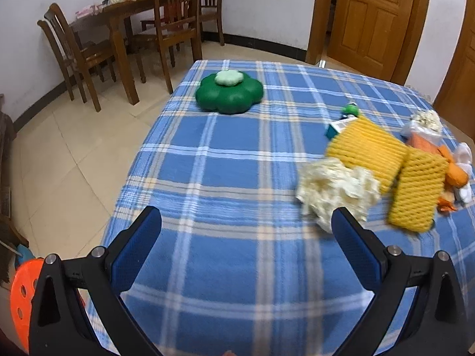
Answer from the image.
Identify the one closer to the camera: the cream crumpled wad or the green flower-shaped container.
The cream crumpled wad.
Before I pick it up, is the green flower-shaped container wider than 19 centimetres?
No.
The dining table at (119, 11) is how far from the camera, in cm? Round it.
79 centimetres.
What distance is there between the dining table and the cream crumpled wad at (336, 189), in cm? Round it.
133 centimetres.
